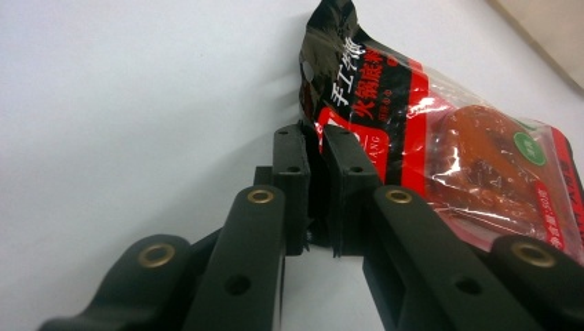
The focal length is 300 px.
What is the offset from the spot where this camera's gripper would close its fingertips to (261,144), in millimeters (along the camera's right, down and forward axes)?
(-17, -4, 7)

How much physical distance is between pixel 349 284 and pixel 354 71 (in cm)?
8.7

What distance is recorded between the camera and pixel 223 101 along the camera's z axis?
118 millimetres

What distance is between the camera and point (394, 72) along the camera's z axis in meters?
0.134

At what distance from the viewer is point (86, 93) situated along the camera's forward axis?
10.1cm

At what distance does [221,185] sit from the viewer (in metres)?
0.103

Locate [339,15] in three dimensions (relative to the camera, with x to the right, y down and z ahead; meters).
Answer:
(0.021, -0.066, 0.131)

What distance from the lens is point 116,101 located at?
0.339 ft

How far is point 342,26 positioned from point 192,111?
0.250 feet

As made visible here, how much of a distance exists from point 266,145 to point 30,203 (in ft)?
0.241

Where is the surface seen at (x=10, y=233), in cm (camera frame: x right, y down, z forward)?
(-7.5, 1.8, 7.9)

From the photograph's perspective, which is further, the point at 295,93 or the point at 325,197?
the point at 295,93

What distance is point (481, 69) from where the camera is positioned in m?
0.188

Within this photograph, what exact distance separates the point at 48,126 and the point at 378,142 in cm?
11.0

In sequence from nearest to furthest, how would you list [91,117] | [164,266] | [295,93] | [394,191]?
[164,266], [394,191], [91,117], [295,93]

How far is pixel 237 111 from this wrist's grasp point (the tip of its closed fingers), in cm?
3.3

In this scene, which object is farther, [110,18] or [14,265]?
[110,18]

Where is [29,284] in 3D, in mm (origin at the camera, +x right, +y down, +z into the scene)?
(-67, 30, 76)

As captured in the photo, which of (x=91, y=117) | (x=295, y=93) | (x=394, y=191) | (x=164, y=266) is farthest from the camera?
(x=295, y=93)

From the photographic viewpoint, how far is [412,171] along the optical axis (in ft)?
0.350

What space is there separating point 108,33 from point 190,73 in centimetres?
3.4

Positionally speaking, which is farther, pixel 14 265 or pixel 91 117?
pixel 91 117

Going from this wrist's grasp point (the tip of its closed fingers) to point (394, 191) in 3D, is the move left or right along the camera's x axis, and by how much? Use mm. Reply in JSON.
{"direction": "right", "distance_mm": 21}

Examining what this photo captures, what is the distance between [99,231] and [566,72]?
29.0 centimetres

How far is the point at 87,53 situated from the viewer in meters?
0.107

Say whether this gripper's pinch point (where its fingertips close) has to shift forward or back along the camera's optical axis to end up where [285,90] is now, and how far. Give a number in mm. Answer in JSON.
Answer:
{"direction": "forward", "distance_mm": 22}

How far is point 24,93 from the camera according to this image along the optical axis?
0.094 meters
